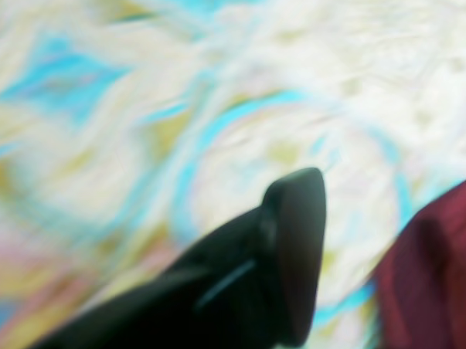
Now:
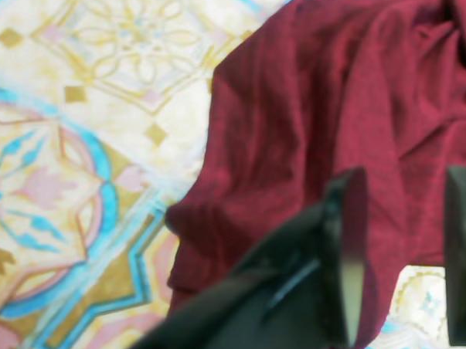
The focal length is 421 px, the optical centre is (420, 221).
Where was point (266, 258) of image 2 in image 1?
on the gripper
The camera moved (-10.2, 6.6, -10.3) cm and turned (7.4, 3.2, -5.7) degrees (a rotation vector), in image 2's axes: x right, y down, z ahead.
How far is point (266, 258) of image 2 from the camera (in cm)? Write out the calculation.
In image 1: it moves with the camera, so can't triangulate
Estimated depth ≈ 8.4 cm
